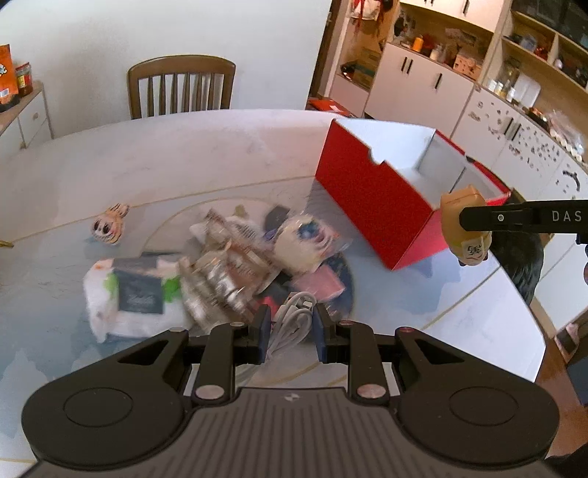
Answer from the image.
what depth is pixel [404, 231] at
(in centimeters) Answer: 30.0 cm
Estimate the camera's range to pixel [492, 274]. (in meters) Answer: 0.378 m
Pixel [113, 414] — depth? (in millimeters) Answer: 43 mm
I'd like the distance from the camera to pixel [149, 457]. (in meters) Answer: 0.035 m
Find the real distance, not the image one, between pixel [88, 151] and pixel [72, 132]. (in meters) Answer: 0.810 m
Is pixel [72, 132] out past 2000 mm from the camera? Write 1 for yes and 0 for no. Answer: 0
